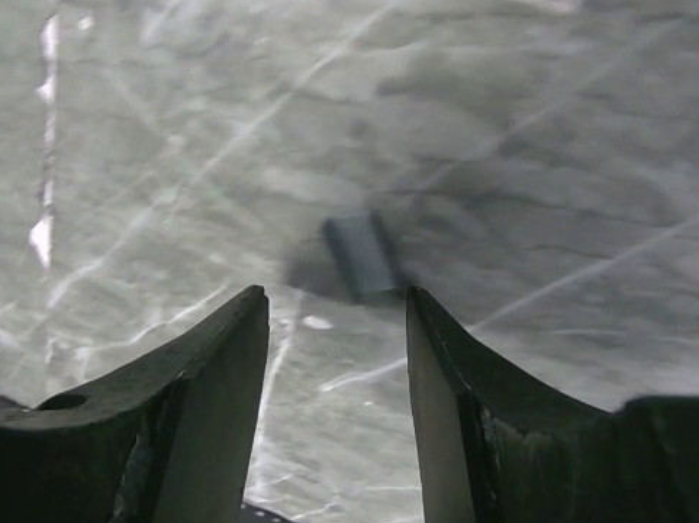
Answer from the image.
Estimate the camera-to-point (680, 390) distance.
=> Close to 15.1cm.
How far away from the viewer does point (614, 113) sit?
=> It's 10.7cm away.
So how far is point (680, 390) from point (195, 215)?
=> About 13.7cm.
